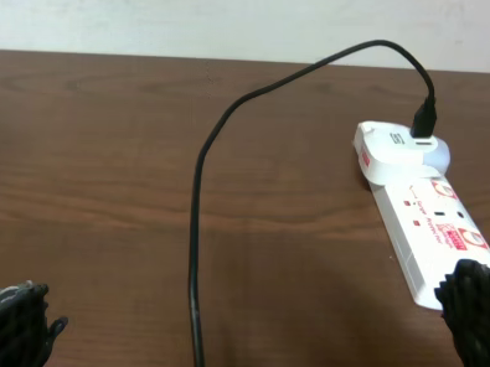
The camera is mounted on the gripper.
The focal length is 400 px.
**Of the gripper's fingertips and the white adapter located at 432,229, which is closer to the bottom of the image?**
the gripper's fingertips

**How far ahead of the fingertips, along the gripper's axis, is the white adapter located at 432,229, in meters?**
0.168m

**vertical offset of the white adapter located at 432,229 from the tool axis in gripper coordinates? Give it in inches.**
3.6in down

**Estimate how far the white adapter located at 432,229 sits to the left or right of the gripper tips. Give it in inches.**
5.5in to the right

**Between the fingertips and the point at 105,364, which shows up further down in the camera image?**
the point at 105,364

